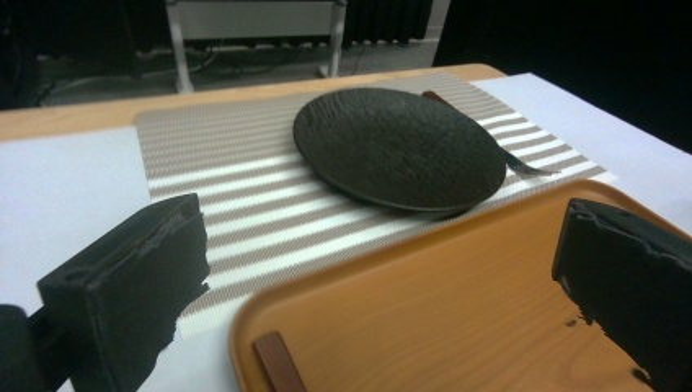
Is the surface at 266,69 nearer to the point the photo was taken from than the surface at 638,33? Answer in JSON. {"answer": false}
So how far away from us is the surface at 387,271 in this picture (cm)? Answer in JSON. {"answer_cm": 24.9}
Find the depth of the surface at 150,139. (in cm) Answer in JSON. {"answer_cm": 33.5}
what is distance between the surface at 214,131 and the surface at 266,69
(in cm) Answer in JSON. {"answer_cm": 179.8}
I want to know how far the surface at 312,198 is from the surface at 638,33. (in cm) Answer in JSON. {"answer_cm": 98.8}
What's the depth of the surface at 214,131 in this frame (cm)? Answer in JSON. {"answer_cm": 35.7}
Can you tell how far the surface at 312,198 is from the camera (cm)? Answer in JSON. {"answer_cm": 30.0}
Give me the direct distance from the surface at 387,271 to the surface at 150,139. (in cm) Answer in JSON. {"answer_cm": 25.5}
